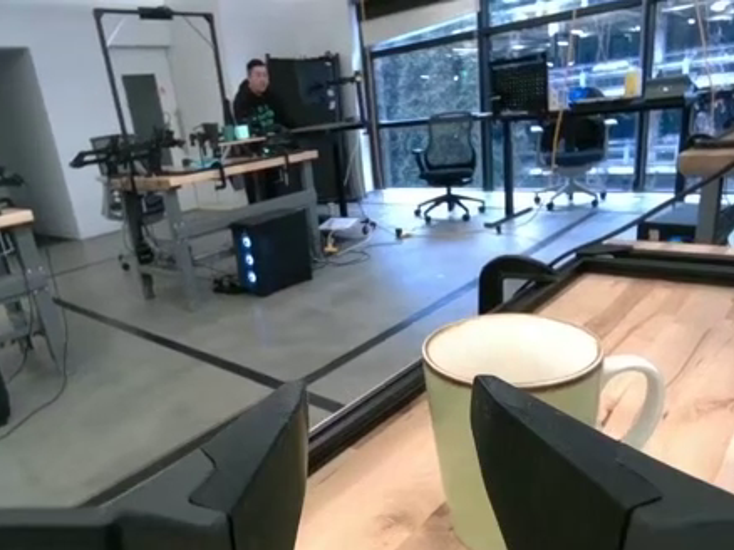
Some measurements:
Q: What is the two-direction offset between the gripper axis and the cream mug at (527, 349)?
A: 3.5 inches right, then 2.5 inches down.
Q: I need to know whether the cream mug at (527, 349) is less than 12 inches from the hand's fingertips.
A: Yep.
